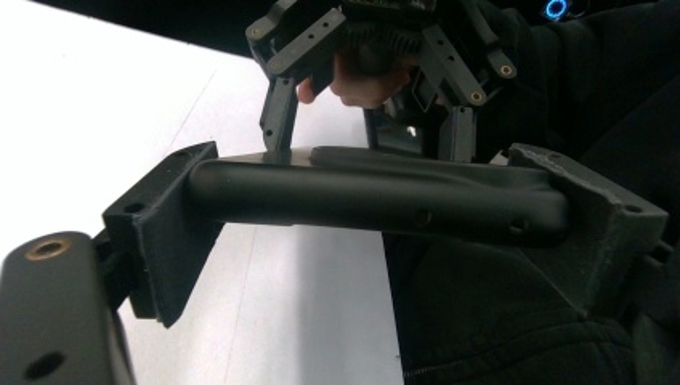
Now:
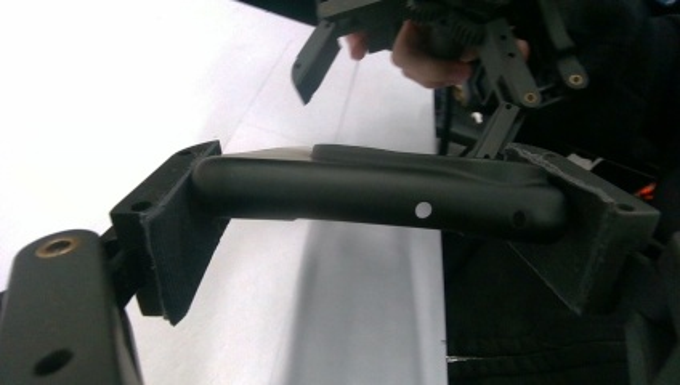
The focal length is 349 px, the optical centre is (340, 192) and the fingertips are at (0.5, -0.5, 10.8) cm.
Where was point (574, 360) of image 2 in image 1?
[522, 351]
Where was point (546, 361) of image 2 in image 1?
[497, 358]
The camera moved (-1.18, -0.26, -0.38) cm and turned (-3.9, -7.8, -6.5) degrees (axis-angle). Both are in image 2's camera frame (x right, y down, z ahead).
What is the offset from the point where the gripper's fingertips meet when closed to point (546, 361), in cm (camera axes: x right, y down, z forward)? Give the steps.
Same point in image 1: (497, 358)
Lens distortion: small
With the camera's turn undone = (497, 358) rotated by (3.9, 7.8, 6.5) degrees = (532, 360)
Parallax in x = 532 - 546 = -14 px
Pixels from centre = 532 - 340 = 192 px
Depth = (focal length * move right - pixels from centre * move ahead) / parallax = (349 * (-1.18) - 192 * (-0.38)) / (-14) = (-411.82 - (-72.96)) / (-14) = -338.86 / (-14) = 24.2 cm
Right of the camera = (x - centre x) * depth / focal length = (546 - 340) * 24.2 / 349 = 14.3 cm
Down from the camera = (y - centre y) * depth / focal length = (361 - 192) * 24.2 / 349 = 11.7 cm
From the fingertips = (right, down, depth) - fingertips = (14.3, 11.7, 24.2) - (0.5, -0.5, 10.8) = (13.8, 12.2, 13.4) cm
Would the fingertips close on that exact spot? no
